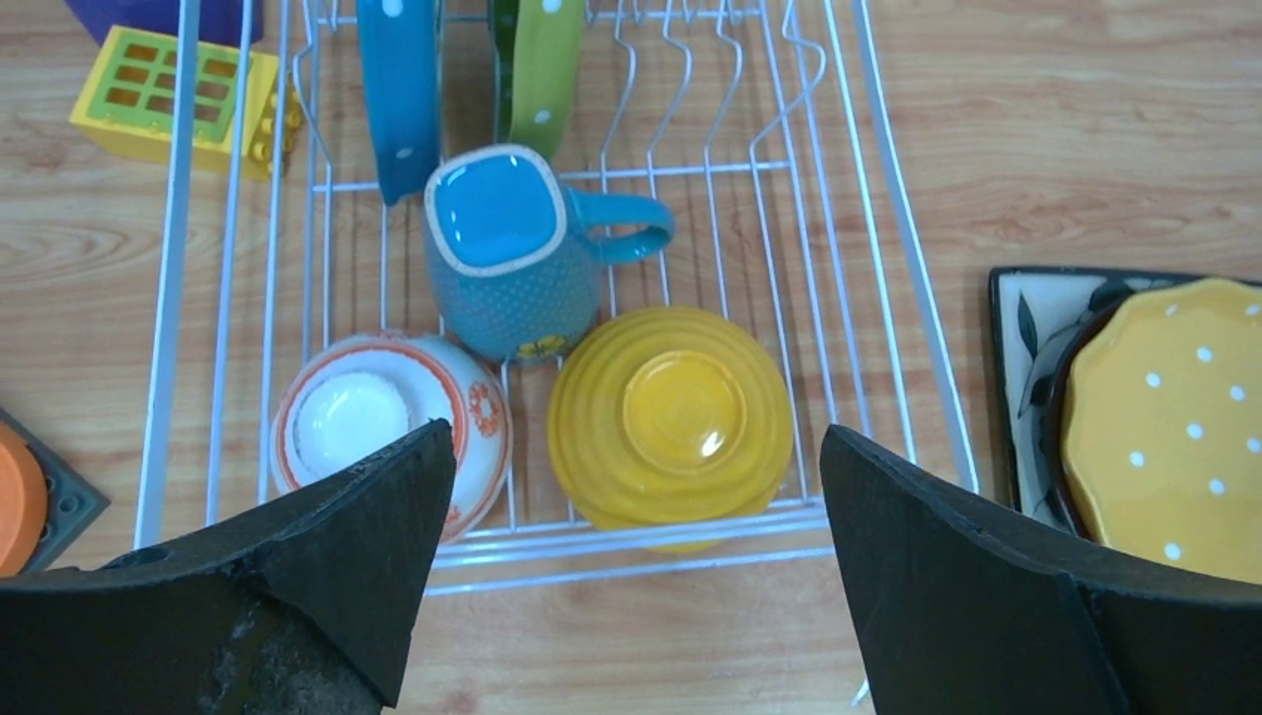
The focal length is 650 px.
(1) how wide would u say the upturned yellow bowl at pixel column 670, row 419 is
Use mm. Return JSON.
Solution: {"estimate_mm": 118}
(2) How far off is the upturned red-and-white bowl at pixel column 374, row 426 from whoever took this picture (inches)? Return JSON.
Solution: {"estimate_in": 10.3}
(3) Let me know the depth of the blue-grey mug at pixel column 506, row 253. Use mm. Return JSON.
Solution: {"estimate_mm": 236}
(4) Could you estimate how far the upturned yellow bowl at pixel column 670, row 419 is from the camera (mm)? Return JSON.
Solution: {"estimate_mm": 281}
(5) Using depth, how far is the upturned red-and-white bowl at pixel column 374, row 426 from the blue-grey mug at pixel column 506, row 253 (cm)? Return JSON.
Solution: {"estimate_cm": 9.2}
